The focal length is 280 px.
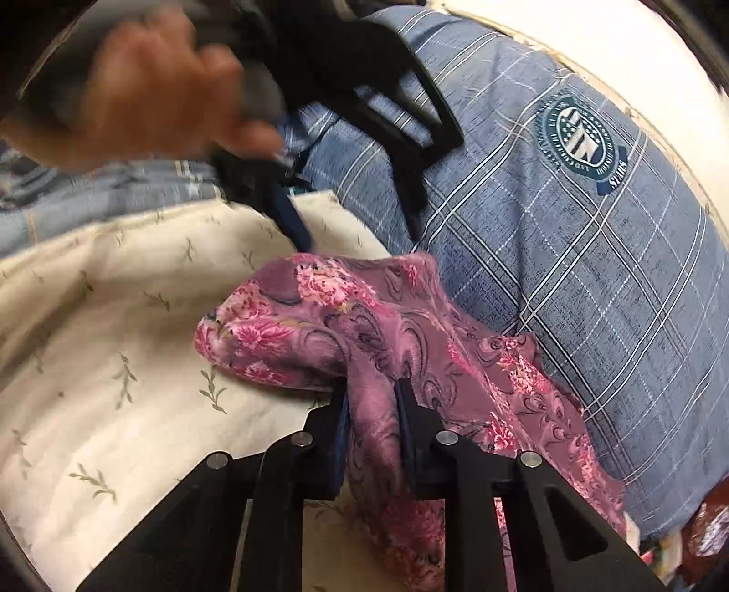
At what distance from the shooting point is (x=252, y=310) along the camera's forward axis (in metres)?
0.116

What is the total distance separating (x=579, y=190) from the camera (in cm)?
21.5

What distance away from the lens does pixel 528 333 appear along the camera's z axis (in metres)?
0.253

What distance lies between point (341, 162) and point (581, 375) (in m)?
0.377

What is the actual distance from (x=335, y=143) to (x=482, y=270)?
0.801 feet

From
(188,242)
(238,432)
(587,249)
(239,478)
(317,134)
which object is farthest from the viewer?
(317,134)

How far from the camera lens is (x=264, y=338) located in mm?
109

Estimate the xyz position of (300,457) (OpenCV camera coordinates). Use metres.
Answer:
(-0.019, 0.041, 0.068)

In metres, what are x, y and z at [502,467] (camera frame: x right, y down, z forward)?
(0.037, 0.043, 0.062)

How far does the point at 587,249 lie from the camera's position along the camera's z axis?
21.8 cm

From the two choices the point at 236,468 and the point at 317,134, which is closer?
the point at 236,468

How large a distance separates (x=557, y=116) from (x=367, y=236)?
0.280 meters

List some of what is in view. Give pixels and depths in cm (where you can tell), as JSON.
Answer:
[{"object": "blue plaid pillow", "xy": [592, 283], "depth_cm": 21.9}, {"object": "pink floral garment", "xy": [456, 364]}]

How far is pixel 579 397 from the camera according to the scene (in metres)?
0.232

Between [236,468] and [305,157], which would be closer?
[236,468]

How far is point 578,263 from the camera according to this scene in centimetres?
22.4

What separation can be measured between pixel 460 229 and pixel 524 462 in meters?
0.249

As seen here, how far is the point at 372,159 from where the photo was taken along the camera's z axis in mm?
301
